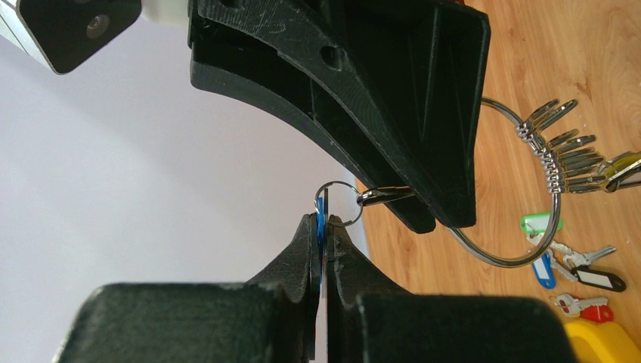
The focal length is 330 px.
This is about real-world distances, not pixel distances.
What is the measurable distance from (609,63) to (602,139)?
7.1 centimetres

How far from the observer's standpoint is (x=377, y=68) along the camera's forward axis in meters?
0.114

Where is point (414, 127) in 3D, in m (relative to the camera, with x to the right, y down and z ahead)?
(0.032, -0.021, 0.117)

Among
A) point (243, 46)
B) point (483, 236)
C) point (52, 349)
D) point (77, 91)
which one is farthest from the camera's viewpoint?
point (77, 91)

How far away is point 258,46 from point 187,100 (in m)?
0.634

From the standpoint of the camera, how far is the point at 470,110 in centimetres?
12.5

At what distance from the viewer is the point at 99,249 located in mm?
592

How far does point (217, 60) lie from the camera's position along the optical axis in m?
0.121

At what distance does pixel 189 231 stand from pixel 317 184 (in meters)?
0.296

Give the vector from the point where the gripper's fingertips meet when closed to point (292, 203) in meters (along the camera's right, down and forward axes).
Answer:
(-0.074, 0.026, 0.590)

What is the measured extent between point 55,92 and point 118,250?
1.041 ft

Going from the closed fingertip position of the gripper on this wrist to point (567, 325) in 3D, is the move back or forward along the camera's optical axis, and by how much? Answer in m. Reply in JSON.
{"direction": "forward", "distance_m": 0.157}

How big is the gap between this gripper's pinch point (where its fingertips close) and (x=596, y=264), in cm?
34.0

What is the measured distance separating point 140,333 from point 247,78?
10.9 cm

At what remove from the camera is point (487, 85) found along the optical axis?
423mm

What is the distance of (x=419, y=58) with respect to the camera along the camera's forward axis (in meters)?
0.119

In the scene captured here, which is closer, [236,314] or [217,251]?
[236,314]

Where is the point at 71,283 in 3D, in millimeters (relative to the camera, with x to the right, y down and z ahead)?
(-449, 175, 569)

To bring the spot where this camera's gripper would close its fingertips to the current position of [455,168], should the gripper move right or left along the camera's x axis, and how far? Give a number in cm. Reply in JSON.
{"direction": "right", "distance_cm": 5.0}

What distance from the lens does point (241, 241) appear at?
686 millimetres

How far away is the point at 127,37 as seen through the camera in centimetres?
66.2

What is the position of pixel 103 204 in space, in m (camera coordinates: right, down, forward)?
(-0.415, 0.037, 0.604)

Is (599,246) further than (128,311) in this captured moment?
Yes

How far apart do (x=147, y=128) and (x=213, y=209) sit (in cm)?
20.7

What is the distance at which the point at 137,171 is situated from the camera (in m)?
0.633

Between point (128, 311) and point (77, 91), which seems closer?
point (128, 311)

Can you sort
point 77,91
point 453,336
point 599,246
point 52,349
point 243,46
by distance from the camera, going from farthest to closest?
1. point 77,91
2. point 52,349
3. point 599,246
4. point 243,46
5. point 453,336
